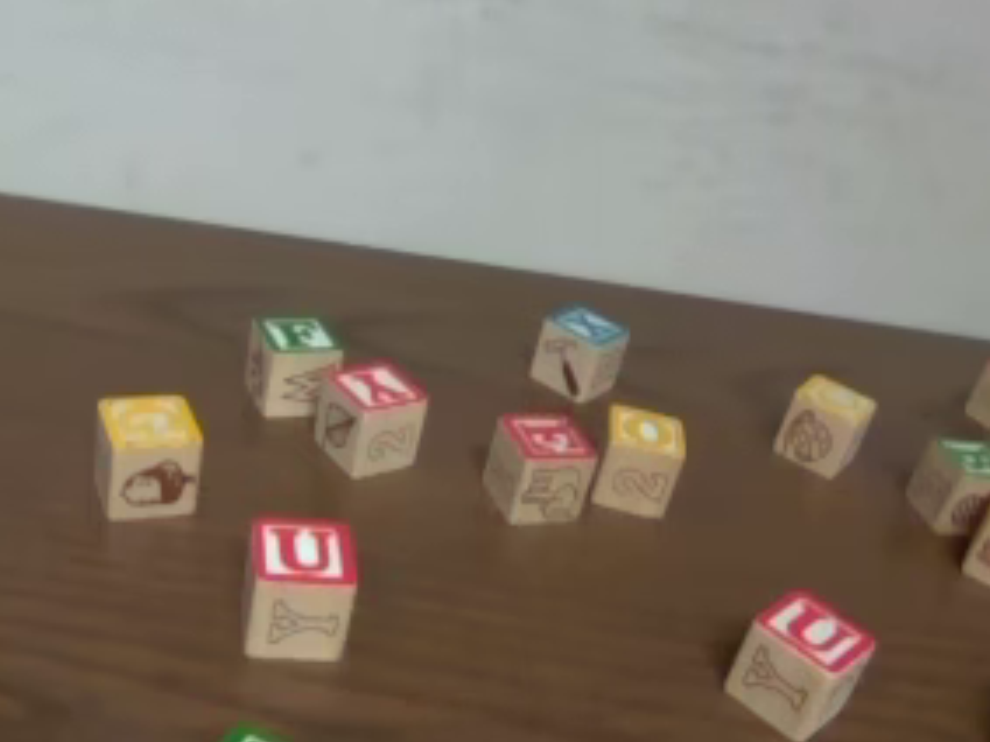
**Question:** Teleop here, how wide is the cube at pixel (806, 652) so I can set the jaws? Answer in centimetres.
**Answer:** ~3.6 cm

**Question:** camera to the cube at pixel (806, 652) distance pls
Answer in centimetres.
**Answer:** ~34.5 cm

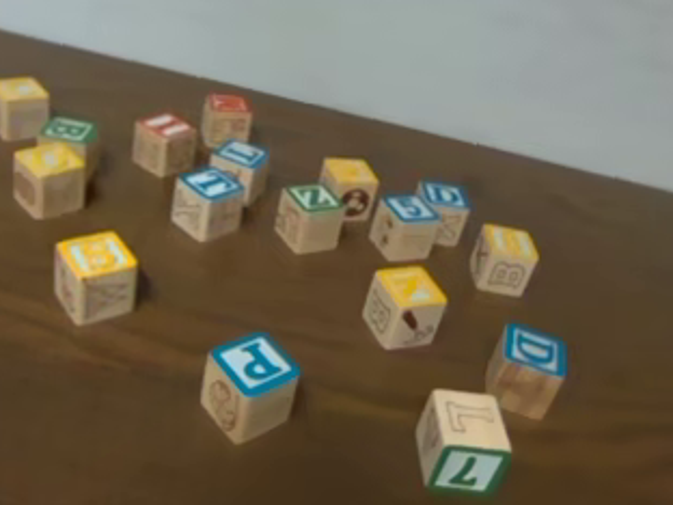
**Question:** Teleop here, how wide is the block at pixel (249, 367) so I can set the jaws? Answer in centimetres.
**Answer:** ~4.4 cm

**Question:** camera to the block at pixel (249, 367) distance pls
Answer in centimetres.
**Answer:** ~29.5 cm

